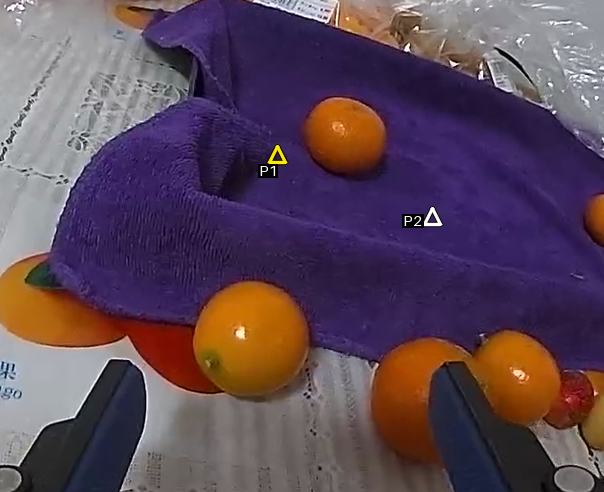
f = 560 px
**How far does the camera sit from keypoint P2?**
275 mm

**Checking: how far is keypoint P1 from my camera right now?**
264 mm

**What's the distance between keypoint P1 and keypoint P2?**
84 mm

